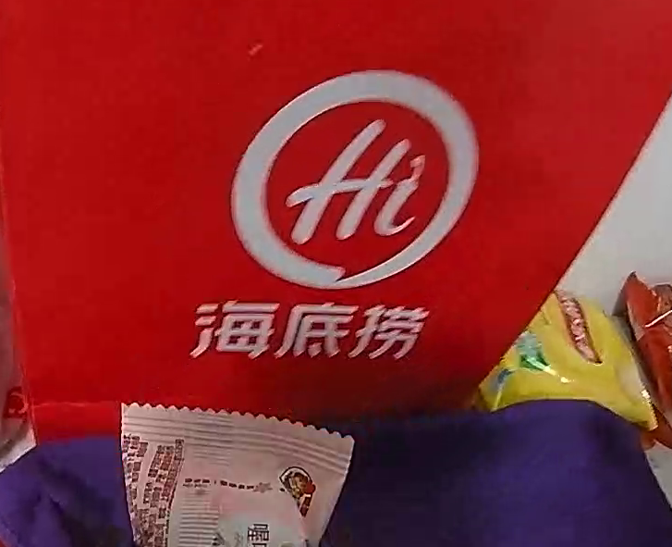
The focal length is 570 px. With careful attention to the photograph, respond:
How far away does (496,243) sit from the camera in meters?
0.222

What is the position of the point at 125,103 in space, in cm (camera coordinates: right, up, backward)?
(-5.3, 4.7, -13.9)

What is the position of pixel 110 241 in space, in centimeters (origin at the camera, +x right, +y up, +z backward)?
(-6.8, 1.2, -16.5)

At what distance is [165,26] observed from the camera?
0.129 metres

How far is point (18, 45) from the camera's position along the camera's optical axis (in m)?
0.116

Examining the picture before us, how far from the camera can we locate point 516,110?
18.1 cm

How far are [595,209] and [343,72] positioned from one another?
0.129m

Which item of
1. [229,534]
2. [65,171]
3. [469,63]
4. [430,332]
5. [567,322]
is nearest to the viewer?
[229,534]

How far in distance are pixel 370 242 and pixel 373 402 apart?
9.4 centimetres

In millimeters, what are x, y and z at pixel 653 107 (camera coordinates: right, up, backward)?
(125, 70, -192)

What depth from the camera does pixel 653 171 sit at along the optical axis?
40.8 cm

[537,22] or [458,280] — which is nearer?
[537,22]

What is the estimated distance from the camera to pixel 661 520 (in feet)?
0.911

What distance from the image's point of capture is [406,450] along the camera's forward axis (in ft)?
0.895

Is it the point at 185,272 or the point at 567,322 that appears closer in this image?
the point at 185,272

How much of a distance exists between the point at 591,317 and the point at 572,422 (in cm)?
11.7

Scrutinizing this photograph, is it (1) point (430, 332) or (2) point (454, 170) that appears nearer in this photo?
(2) point (454, 170)

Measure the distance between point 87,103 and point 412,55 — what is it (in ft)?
0.297

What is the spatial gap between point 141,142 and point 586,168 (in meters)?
0.162

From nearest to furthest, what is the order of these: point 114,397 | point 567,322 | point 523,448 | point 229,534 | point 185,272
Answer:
point 229,534, point 185,272, point 114,397, point 523,448, point 567,322

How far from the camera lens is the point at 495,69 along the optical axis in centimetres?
16.9

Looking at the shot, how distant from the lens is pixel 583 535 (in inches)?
11.21

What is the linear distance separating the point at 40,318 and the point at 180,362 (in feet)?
0.192
